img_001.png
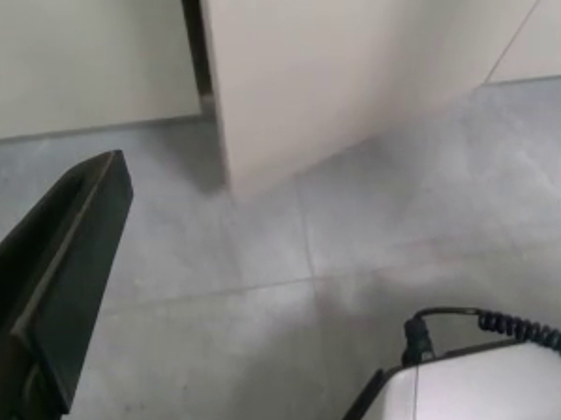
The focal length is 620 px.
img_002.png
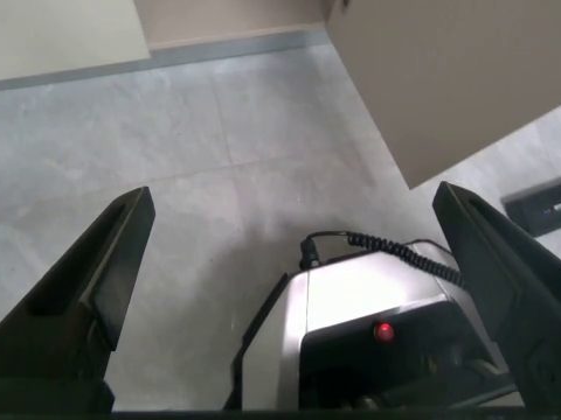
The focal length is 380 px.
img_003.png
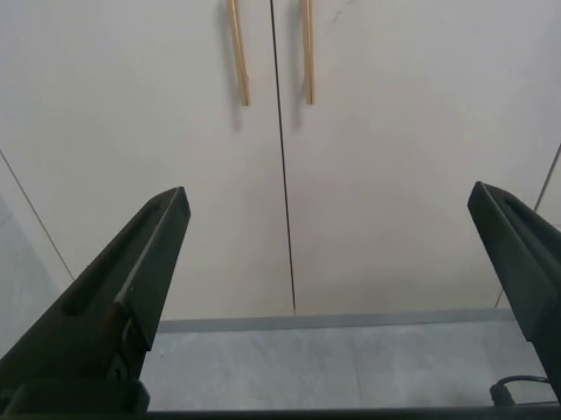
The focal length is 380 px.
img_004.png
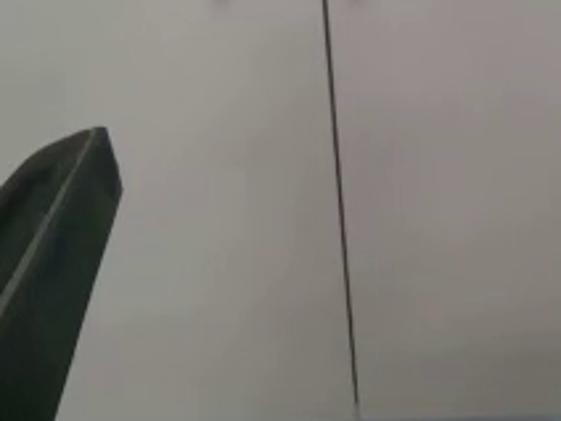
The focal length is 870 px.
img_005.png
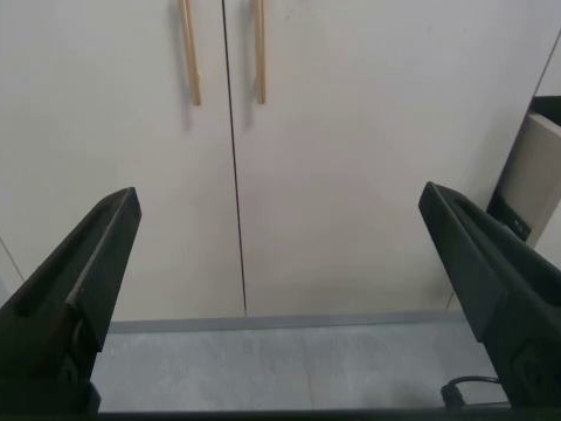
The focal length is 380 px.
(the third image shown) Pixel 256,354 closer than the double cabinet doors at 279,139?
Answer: No
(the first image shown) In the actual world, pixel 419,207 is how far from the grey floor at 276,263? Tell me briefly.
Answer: They're about 0.234 metres apart.
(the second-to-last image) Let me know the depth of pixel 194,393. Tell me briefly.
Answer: That's 0.742 metres.
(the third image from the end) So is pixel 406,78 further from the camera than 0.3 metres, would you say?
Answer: Yes
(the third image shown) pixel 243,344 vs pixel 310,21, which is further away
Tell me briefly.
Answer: It's pixel 243,344.
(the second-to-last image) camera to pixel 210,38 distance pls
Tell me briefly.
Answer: The camera is 0.529 metres from pixel 210,38.
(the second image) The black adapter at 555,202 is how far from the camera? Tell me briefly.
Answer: I'd say 0.899 metres.
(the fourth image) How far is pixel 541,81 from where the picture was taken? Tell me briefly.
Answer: Around 0.533 metres.
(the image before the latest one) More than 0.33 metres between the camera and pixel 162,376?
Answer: Yes
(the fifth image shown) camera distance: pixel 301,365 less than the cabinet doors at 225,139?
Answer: No
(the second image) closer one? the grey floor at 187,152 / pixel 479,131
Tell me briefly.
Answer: Pixel 479,131.
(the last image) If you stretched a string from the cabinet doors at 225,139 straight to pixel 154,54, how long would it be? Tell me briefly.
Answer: 0.137 metres or so.
